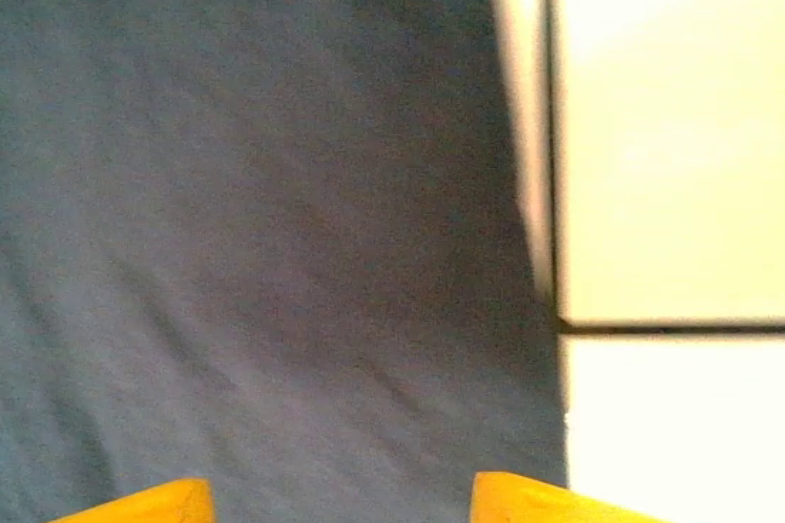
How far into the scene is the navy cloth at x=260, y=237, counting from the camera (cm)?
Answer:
15 cm.
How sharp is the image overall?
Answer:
It is somewhat blurry and grainy, with some overexposed bright areas.
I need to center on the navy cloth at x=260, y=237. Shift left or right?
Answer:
Left.
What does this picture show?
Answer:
Two orange gripper fingertips reach in over dark, wrinkled fabric, with pale cream-white panels separated by dark gaps along the right side.
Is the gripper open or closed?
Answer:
It is open.
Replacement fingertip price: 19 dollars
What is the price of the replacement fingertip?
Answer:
19 dollars
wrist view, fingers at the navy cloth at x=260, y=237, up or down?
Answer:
Up.
